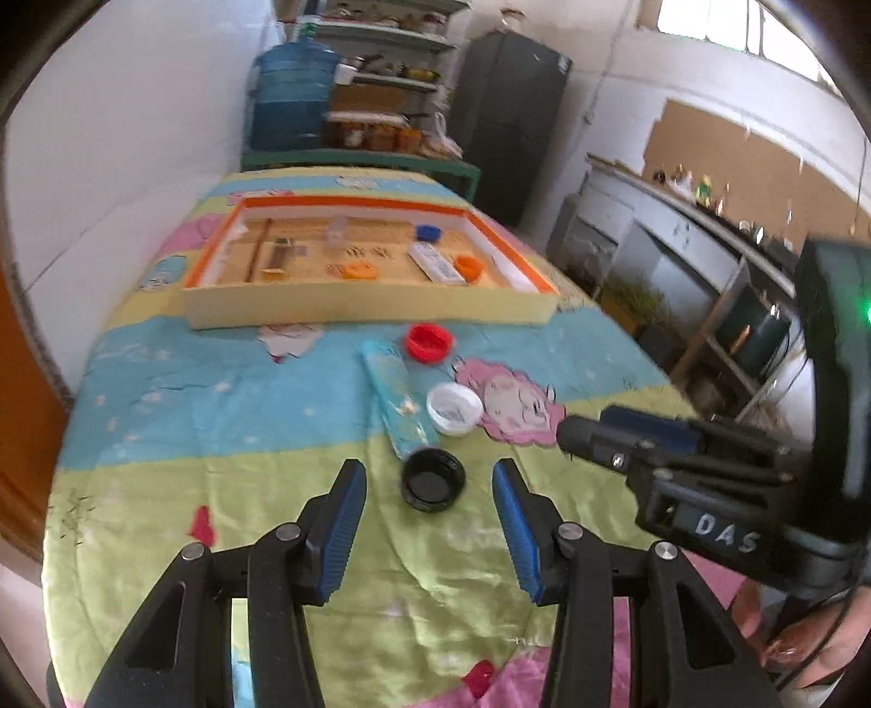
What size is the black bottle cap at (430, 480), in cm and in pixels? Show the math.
Actual size ≈ 3.0 cm
Edge pixels: (400, 480), (465, 480)
Size in pixels = 465 − 400 = 65 px
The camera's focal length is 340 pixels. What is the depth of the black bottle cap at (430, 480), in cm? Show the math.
Distance from the camera = focal length × actual size ÷ size in pixels = 340 × 3.0 ÷ 65 = 15.7 cm
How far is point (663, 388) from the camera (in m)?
0.270
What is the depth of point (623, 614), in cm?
11.6
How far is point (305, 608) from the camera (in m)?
0.101
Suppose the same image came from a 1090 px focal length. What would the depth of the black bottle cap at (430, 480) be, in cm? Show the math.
Distance from the camera = focal length × actual size ÷ size in pixels = 1090 × 3.0 ÷ 65 = 50.3 cm
